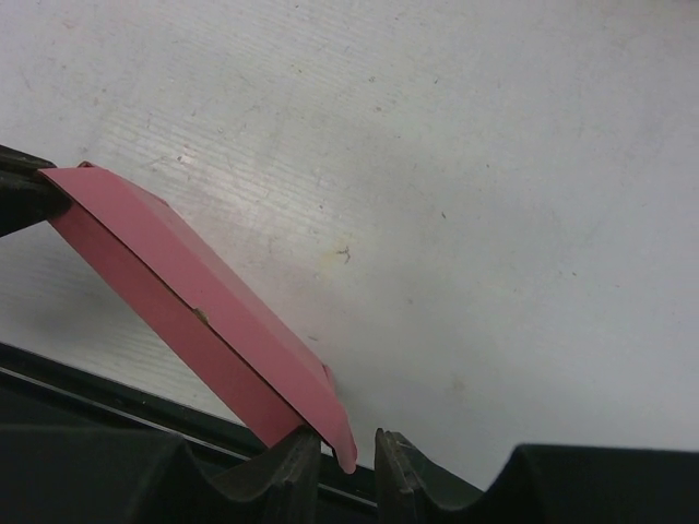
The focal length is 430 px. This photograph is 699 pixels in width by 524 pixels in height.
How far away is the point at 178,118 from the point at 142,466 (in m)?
0.224

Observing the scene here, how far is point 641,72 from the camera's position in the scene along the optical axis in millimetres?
254

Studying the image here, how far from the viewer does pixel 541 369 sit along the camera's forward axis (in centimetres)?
23.7

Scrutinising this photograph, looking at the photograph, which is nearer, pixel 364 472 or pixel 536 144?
pixel 364 472

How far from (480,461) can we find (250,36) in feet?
0.860

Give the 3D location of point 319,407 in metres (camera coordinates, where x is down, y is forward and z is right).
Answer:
(0.047, 0.136, -0.009)

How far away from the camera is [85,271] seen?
21.8 cm

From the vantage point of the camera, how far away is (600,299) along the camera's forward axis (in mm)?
243

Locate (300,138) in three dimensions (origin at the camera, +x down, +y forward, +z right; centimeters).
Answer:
(-6.6, 23.2, -2.5)

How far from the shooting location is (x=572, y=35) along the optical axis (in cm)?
25.2

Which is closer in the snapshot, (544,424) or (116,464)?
(116,464)

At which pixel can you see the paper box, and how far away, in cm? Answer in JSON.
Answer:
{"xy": [185, 284], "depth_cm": 13.7}

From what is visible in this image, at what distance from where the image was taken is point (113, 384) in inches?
8.48

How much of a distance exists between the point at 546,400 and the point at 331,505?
130mm

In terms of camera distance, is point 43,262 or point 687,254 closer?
point 43,262

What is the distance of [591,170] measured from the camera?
0.811 feet

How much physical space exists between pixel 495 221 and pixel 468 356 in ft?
0.251

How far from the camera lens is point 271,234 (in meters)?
0.227
